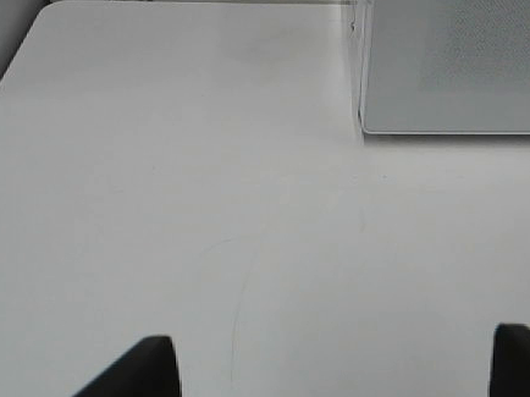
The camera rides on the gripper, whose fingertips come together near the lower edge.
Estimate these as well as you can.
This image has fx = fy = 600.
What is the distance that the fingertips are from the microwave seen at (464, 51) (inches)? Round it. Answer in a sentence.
The straight-line distance between the gripper tips and the microwave is 15 inches.
